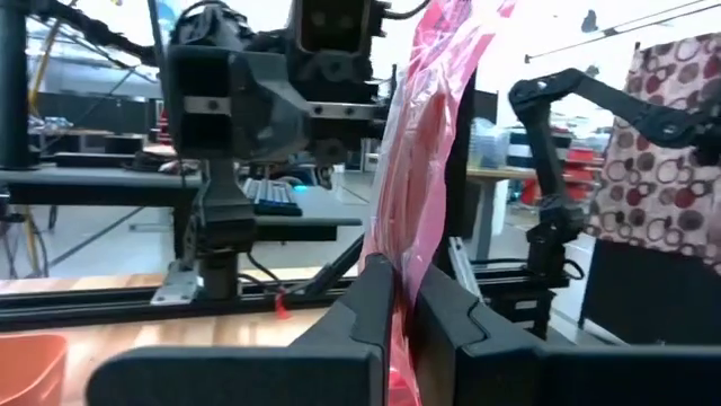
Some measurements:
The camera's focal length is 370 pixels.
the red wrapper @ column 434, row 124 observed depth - 87 mm
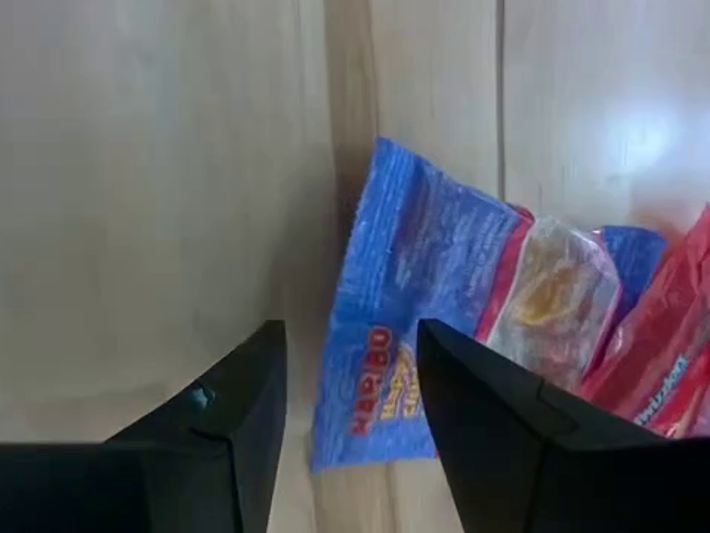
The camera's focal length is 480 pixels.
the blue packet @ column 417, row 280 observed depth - 113 mm
